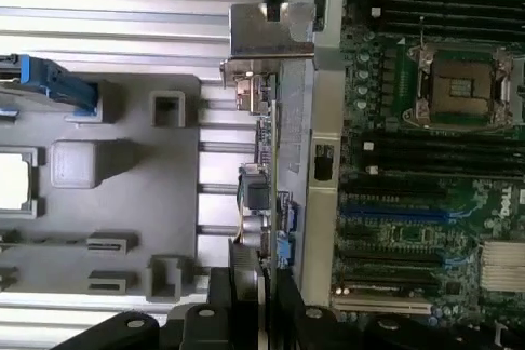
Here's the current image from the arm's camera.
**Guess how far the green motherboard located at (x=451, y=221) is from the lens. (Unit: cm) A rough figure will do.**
About 38 centimetres from the camera.

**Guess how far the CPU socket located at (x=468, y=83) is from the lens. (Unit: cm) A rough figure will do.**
About 38 centimetres from the camera.

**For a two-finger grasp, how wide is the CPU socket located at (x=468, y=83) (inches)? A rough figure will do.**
It's about 3 inches across.

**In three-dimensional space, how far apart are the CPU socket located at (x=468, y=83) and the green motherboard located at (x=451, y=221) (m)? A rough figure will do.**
Looks like 0.12 metres.

